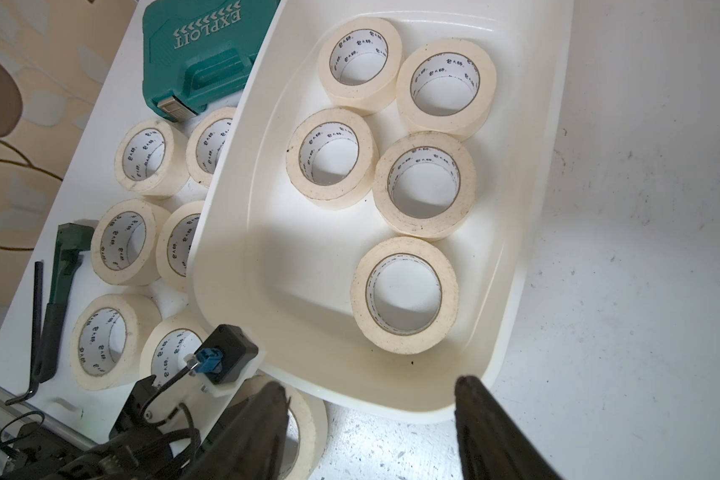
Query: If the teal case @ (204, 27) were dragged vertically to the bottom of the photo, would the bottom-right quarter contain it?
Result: No
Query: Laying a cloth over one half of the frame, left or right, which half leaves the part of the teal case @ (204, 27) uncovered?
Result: Right
